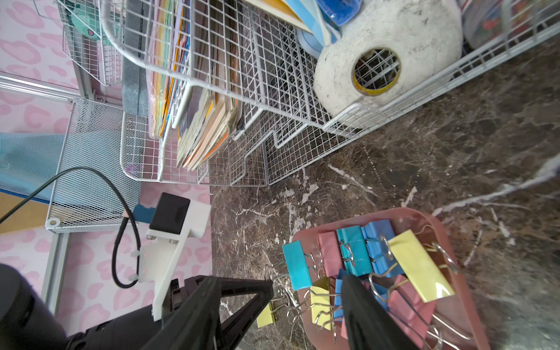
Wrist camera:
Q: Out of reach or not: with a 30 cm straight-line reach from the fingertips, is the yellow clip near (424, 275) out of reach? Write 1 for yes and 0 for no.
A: 0
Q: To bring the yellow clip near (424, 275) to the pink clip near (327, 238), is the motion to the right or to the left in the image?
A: left
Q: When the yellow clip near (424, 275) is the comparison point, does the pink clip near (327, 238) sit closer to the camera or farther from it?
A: farther
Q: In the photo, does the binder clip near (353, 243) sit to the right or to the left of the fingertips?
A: right
